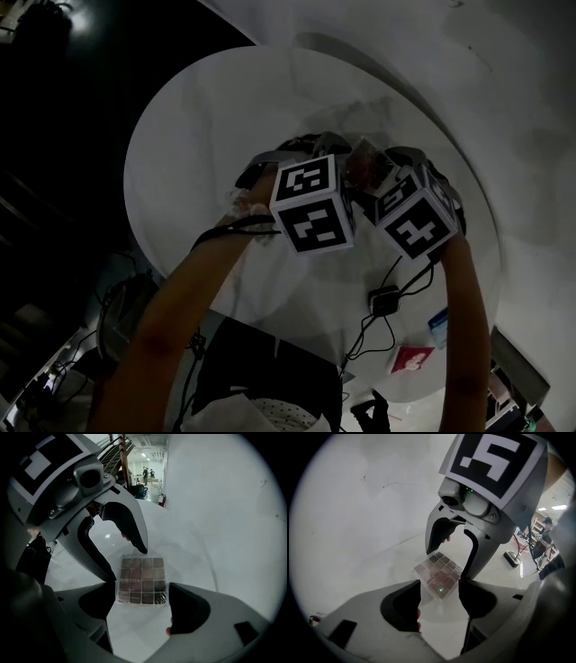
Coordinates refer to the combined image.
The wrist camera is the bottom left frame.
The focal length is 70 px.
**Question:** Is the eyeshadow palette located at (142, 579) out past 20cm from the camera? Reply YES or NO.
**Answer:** NO

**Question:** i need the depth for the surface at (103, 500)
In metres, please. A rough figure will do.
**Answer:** 0.08m

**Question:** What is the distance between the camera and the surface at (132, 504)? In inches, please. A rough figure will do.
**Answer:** 4in

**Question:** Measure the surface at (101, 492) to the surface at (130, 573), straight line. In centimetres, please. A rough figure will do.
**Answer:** 12cm

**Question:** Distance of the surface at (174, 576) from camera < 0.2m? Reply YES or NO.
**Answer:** YES

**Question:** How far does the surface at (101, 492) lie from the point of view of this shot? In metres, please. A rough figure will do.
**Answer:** 0.07m

